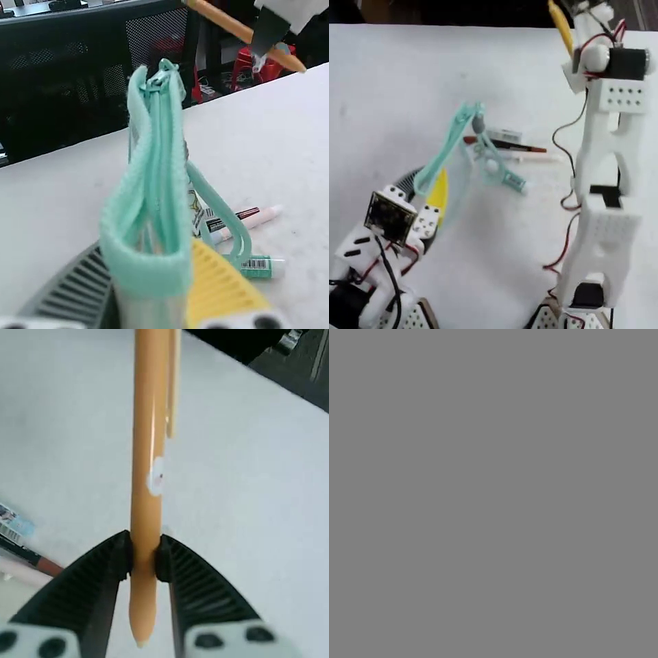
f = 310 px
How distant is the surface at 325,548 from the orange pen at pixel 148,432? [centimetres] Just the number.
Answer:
30.3
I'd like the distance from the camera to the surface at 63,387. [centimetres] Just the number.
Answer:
28.7
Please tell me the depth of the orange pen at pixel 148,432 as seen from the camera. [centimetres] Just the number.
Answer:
11.9
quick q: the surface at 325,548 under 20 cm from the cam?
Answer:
no
